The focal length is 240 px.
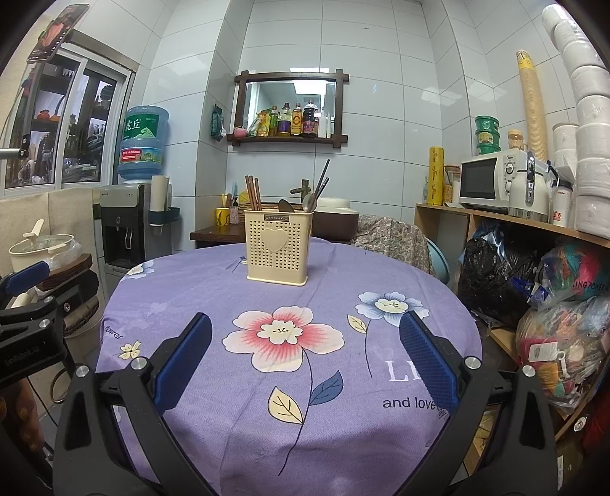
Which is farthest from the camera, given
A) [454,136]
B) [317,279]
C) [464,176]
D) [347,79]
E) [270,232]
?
[347,79]

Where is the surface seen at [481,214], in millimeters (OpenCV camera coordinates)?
(710, -129, 746)

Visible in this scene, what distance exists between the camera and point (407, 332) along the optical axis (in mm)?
102

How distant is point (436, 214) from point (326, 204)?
91.0 centimetres

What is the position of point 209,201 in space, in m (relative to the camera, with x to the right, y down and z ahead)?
(-0.564, -0.264, 1.286)

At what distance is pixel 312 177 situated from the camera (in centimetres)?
145.9

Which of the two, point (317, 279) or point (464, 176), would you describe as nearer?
point (317, 279)

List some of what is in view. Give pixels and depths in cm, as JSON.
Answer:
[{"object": "cream plastic holder", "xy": [277, 248], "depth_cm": 48.9}, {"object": "big round table", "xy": [213, 401], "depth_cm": 18.1}]

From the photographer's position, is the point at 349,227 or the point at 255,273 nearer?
the point at 255,273

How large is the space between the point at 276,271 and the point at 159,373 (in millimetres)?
444

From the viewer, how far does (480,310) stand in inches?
26.05

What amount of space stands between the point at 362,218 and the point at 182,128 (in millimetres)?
1119

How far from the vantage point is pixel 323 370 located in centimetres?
24.5

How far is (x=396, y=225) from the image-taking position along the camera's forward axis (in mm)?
1021

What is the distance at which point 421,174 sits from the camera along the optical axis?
1.403 meters

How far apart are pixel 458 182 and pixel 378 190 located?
0.536 metres

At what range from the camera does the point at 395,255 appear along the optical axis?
1.035m

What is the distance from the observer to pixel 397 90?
128.3 centimetres
